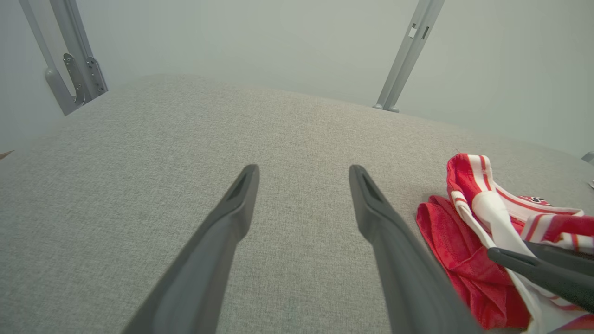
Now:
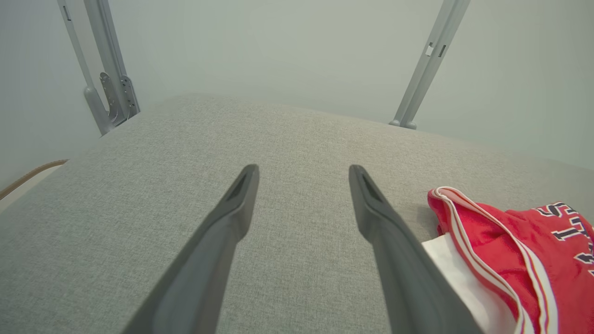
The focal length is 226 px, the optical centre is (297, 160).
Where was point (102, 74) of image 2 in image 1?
[65, 55]
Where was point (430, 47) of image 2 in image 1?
[414, 29]
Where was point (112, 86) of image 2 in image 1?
[77, 68]
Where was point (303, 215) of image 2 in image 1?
[277, 199]
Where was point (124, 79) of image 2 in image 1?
[90, 60]
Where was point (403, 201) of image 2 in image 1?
[382, 183]
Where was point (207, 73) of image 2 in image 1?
[181, 53]
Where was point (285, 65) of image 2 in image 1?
[264, 45]
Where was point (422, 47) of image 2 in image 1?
[405, 28]
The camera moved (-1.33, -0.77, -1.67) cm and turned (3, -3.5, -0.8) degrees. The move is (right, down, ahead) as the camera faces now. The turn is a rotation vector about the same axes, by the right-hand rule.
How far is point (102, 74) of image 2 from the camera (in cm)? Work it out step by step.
Match in image 1: (65, 55)
Lens distortion: too large to triangulate
Estimated depth ~ 64.6 cm
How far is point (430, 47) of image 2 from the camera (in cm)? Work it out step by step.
Match in image 1: (414, 29)
Lens distortion: small
Without the rotation = (414, 29) rotated by (-3, 3.5, 0.8) degrees = (430, 42)
Parallax in y = 42 - 47 = -5 px, too small to triangulate
Estimated depth ~ 62.7 cm
